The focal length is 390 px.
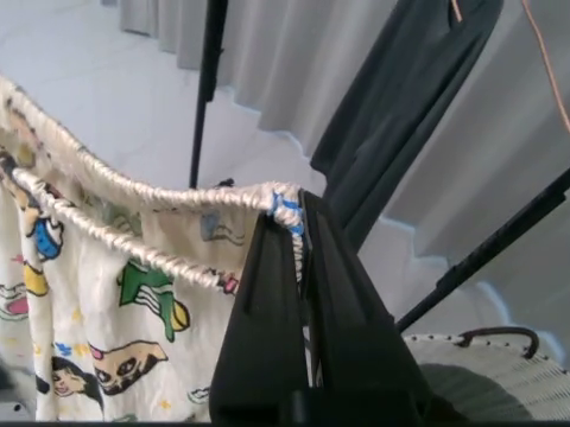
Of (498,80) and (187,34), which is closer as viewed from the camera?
(498,80)

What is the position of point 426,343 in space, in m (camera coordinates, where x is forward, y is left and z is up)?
(0.700, -0.254, -0.233)

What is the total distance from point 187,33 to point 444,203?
4.199 feet

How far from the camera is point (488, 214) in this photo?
49.36 inches

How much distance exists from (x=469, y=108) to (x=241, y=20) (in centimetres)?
92.3

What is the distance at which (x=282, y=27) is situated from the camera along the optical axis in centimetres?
141.8

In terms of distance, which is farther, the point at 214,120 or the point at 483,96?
the point at 214,120

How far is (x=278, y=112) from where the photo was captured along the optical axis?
1.598m

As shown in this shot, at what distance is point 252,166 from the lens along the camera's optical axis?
151.0 cm

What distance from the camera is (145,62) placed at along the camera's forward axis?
1.730 metres

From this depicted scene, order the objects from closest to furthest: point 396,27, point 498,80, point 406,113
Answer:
1. point 406,113
2. point 396,27
3. point 498,80

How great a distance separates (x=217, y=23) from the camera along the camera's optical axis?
815 millimetres

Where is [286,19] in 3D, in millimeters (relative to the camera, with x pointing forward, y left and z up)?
(1350, -6, 689)

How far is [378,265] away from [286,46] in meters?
0.861

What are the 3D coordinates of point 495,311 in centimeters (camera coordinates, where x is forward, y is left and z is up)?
(137.4, -73.6, -34.3)

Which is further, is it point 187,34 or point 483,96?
point 187,34

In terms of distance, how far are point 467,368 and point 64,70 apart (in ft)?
5.762

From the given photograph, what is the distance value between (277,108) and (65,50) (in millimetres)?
985

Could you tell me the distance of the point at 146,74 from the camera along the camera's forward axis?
167.5 centimetres

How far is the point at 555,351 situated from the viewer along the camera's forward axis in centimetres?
133.5

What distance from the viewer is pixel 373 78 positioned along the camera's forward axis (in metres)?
0.774

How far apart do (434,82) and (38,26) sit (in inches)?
76.04

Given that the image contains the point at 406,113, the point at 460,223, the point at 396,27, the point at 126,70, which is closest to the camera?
the point at 406,113
